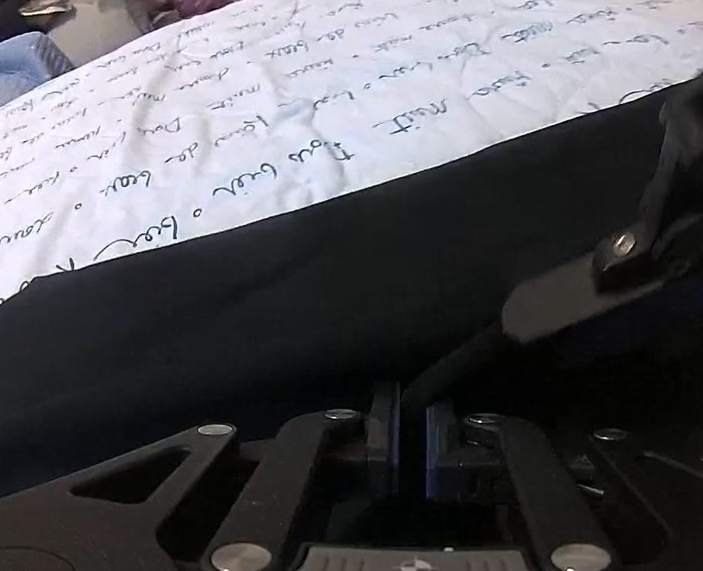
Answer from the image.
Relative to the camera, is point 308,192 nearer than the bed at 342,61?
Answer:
yes
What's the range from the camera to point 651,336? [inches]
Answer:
It's roughly 4.5 in from the lens.
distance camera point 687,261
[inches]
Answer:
Maybe 3.5 in.
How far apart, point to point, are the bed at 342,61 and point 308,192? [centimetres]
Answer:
Somewhere around 17.2 cm.
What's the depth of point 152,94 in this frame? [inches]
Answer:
Close to 17.6 in.
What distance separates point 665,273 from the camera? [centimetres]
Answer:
Somewhere near 9.3 cm.
